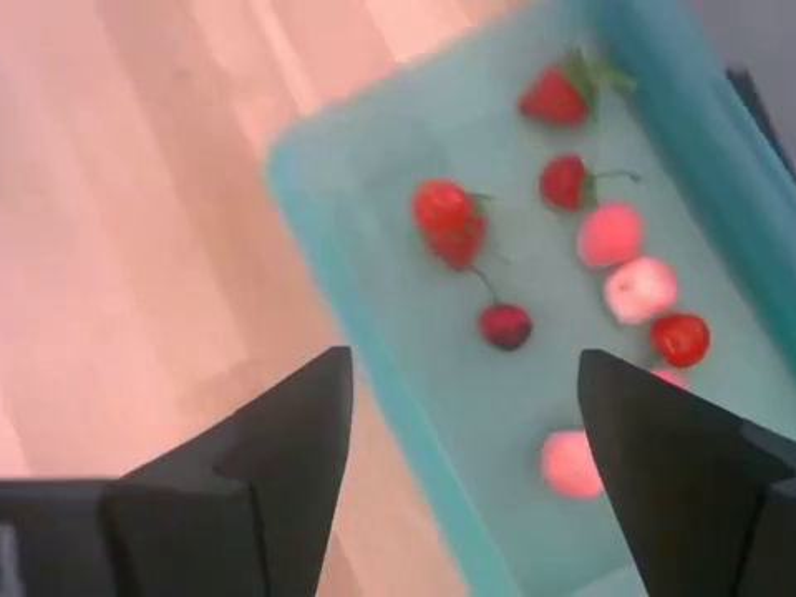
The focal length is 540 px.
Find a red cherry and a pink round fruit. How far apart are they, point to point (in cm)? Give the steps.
Red cherry: at (679, 330), depth ≈ 24.8 cm
Pink round fruit: at (567, 465), depth ≈ 24.0 cm
Offset across the image ≈ 8.0 cm
Depth offset = 24.8 − 24.0 = 0.8 cm
Straight-line distance = √(offset across the image² + depth offset²) = √(8.0² + 0.8²) = 8.0 cm
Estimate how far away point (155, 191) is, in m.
0.303
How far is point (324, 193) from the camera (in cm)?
27.8
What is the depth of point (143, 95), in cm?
31.0
